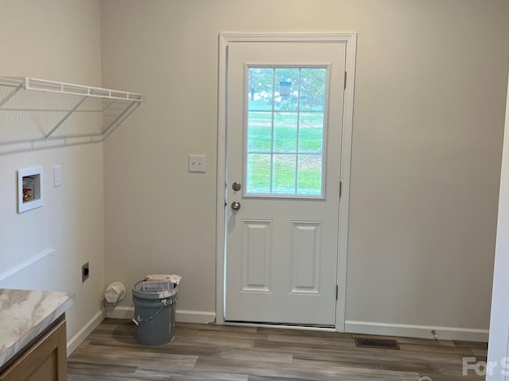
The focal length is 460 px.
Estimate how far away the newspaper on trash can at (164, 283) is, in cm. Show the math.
Edges: (142, 282), (180, 282)
Real size ≈ 25.6 cm
Size in pixels = 180 - 142 = 38 px
Depth = focal length × real size / size in pixels = 460 × 25.6 / 38 = 309.9 cm
